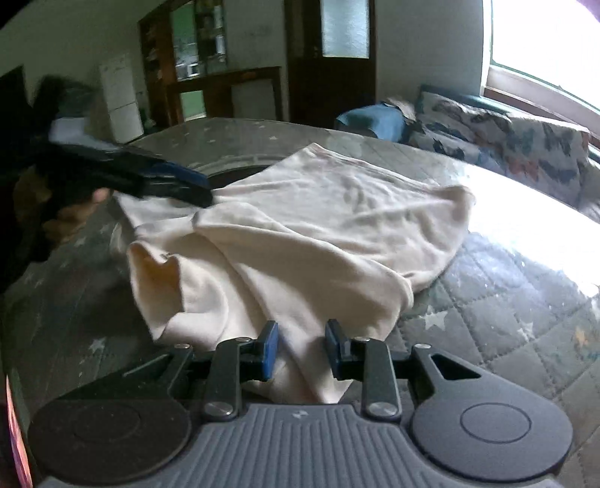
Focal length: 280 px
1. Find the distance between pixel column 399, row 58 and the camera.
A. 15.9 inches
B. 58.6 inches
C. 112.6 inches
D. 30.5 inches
B. 58.6 inches
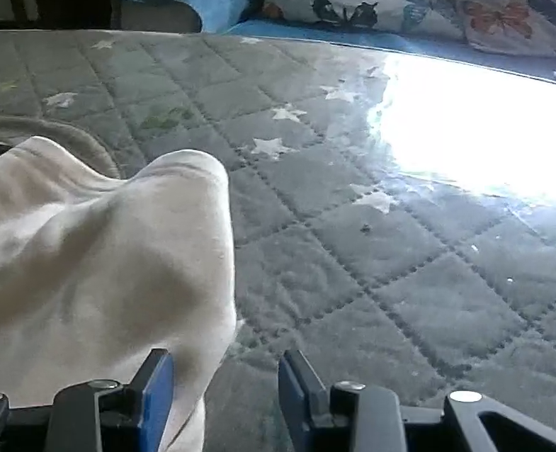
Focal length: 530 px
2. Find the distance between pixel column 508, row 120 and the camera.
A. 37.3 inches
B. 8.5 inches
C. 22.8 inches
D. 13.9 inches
D. 13.9 inches
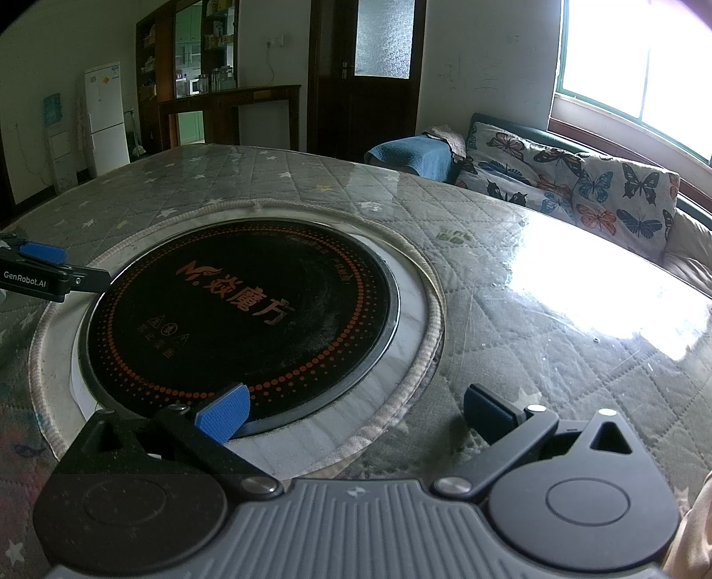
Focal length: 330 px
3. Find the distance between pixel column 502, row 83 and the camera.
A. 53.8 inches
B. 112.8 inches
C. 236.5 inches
A. 53.8 inches
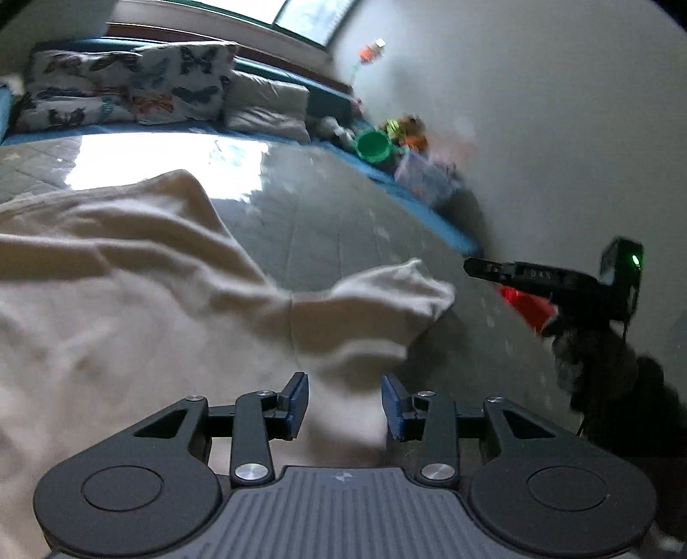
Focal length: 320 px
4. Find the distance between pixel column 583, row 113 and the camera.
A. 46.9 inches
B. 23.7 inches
A. 46.9 inches
